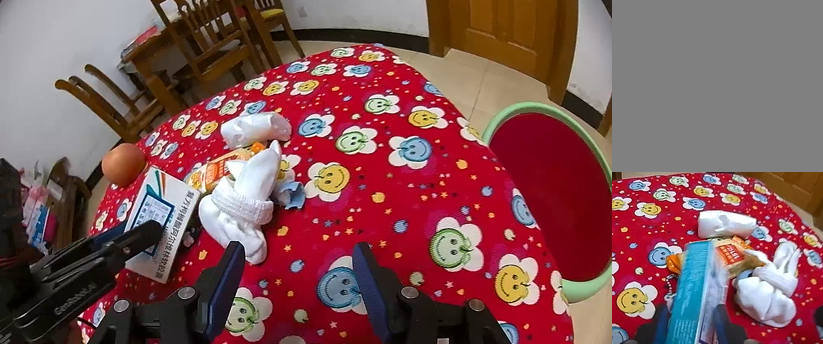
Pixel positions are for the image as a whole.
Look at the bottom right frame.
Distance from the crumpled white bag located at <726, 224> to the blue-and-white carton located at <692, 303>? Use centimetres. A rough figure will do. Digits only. 14
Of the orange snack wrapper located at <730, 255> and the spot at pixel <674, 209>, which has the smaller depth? orange snack wrapper located at <730, 255>
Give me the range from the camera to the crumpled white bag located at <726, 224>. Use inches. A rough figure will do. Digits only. 9
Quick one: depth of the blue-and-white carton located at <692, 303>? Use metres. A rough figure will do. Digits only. 0.11
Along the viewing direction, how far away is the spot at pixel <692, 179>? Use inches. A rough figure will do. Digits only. 13
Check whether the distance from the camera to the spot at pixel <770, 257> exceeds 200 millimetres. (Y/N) Y
